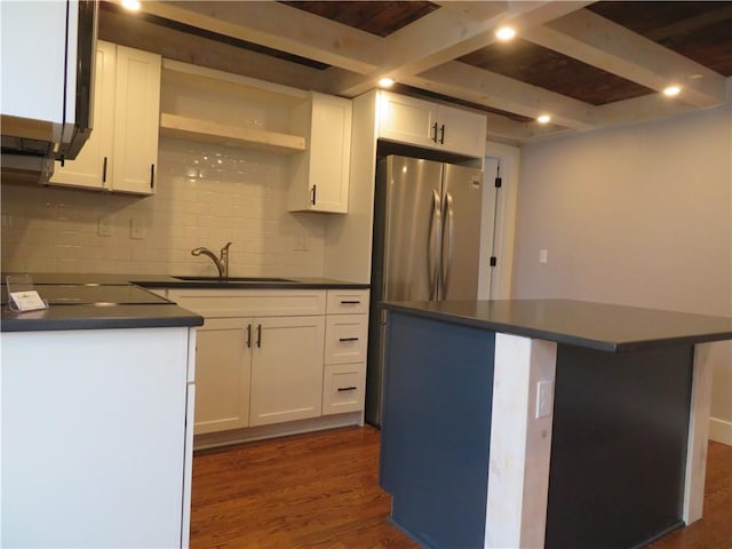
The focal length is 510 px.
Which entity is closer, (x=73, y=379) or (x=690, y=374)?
(x=73, y=379)

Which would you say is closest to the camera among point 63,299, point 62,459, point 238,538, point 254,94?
point 62,459

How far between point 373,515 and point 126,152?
2256 millimetres

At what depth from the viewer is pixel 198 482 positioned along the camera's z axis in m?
2.42

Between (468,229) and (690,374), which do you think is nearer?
(690,374)

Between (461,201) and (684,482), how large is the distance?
206cm

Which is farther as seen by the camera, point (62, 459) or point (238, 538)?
point (238, 538)

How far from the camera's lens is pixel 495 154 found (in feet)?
15.1

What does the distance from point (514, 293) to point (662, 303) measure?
133 cm

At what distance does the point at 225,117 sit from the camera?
3.37 meters

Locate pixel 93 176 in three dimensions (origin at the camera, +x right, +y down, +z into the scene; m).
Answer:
(-1.46, -0.52, 2.70)

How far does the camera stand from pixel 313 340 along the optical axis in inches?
123

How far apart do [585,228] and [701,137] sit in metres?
1.01

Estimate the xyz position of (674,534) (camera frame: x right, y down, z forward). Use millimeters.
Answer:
(1287, 1086, 2113)

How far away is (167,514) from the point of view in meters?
1.39

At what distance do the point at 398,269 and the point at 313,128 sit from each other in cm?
108

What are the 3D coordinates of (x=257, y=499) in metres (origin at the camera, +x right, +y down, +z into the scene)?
(-0.48, 1.01, 2.27)

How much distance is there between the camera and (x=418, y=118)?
11.2 ft

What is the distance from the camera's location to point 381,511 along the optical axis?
2205 mm

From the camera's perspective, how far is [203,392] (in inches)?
108

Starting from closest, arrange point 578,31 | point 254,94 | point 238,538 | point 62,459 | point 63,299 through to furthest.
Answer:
point 62,459
point 63,299
point 238,538
point 578,31
point 254,94

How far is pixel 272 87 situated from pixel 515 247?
2667 millimetres

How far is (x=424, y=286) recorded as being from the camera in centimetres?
338
